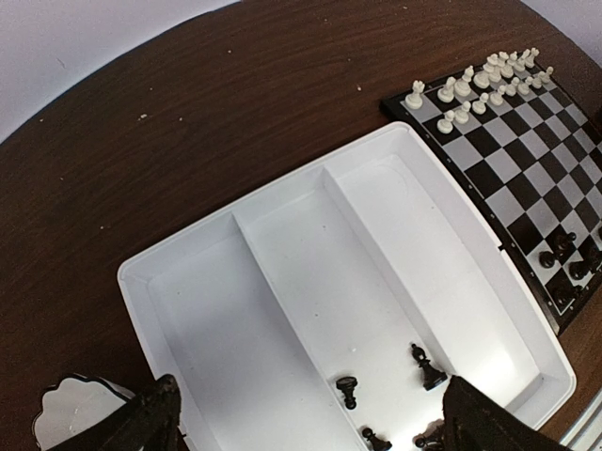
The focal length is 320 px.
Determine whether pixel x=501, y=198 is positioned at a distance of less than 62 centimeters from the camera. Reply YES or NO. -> YES
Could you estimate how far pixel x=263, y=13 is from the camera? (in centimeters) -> 39.0 centimeters
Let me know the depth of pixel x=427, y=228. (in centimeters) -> 25.8 centimeters
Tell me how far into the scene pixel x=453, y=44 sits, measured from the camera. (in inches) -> 14.0 inches
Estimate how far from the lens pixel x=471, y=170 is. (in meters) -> 0.264 meters
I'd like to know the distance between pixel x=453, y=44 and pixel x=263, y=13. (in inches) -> 11.0 inches
